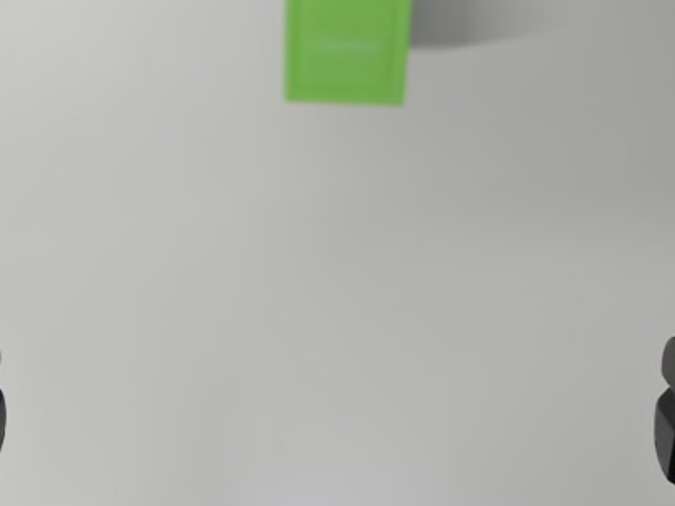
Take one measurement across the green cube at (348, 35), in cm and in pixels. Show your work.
True span ~ 5.3 cm
Edge pixels: (286, 33), (409, 37)
Apparent span = sqrt((409 - 286)**2 + (37 - 33)**2) = 123 px
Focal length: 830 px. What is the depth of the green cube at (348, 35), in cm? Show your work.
Distance = focal length * true span / apparent span = 830 * 5.3 / 123 = 35.8 cm
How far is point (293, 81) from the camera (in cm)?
36.0
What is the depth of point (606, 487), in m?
0.538
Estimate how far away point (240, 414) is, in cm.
52.5
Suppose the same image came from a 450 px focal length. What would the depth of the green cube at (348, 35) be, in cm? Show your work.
Distance = focal length * true span / apparent span = 450 * 5.3 / 123 = 19.4 cm
